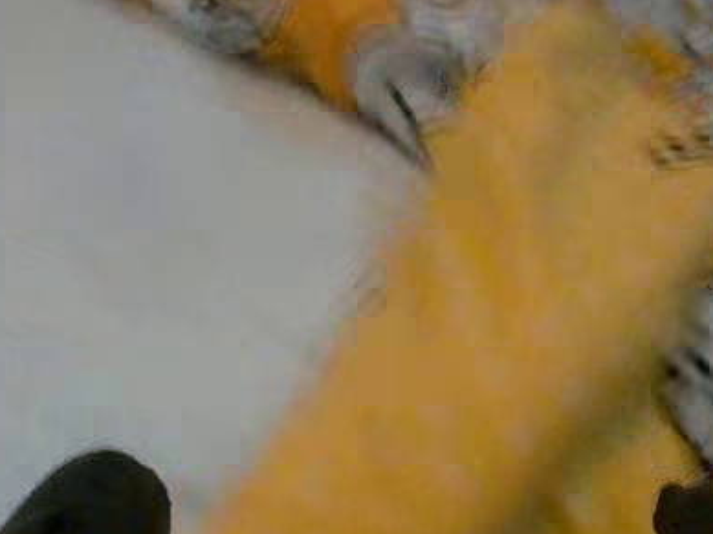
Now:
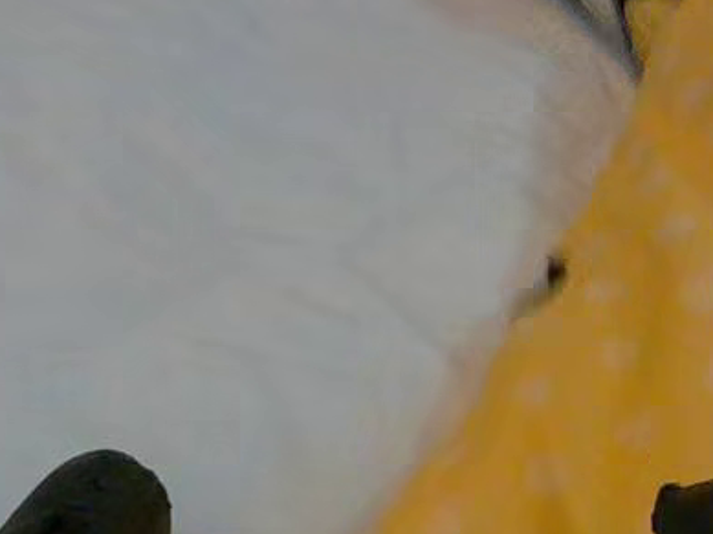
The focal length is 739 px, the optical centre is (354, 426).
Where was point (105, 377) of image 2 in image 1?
[36, 386]
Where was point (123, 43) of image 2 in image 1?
[34, 194]
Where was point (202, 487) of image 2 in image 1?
[107, 444]
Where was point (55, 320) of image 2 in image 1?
out of view
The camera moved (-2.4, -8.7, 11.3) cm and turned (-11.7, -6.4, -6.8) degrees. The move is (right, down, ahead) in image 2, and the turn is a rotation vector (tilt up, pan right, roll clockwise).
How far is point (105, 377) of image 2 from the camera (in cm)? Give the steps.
In image 1: (36, 386)
Lens distortion: small
Corrected for the turn = (36, 386) rotated by (11.7, 6.4, 6.8) degrees = (136, 203)
Parallax in y = 203 - 377 = -174 px
Pixels from centre = 203 - 426 = -223 px
Depth = (focal length * move down - pixels from centre * move ahead) / parallax = (739 * (-8.7) - (-223) * 11.3) / (-174) = (-6429.3 - (-2519.9)) / (-174) = -3909.4 / (-174) = 22.5 cm
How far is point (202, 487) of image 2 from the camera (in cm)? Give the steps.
In image 1: (107, 444)
Lens distortion: small
Corrected for the turn = (107, 444) rotated by (11.7, 6.4, 6.8) degrees = (201, 269)
Parallax in y = 269 - 487 = -218 px
Pixels from centre = 269 - 426 = -157 px
Depth = (focal length * move down - pixels from centre * move ahead) / parallax = (739 * (-8.7) - (-157) * 11.3) / (-218) = (-6429.3 - (-1774.1)) / (-218) = -4655.2 / (-218) = 21.4 cm
